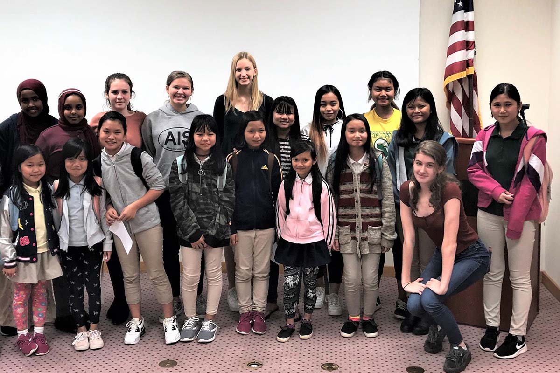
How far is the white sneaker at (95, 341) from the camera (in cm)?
302.7
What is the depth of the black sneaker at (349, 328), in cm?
313.3
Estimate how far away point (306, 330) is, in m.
3.12
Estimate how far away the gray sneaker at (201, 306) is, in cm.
348.8
